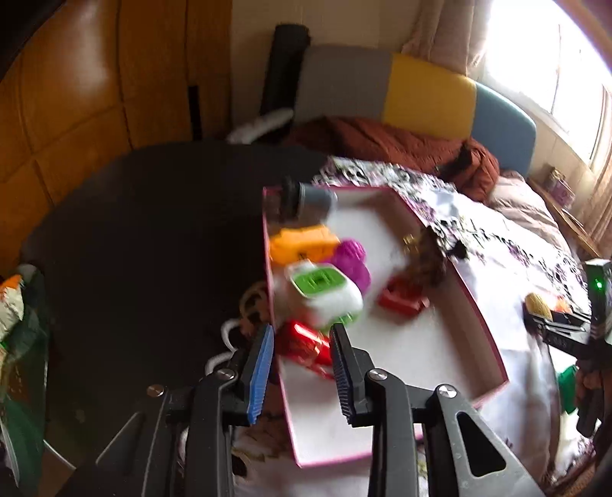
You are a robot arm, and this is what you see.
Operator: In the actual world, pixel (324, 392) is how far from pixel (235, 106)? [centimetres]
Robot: 153.7 cm
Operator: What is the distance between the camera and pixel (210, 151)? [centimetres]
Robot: 47.1 cm
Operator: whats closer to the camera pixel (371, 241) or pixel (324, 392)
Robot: Pixel (324, 392)
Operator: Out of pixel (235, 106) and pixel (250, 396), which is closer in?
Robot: Pixel (250, 396)
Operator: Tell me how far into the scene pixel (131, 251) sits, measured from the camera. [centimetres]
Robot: 25.2 cm
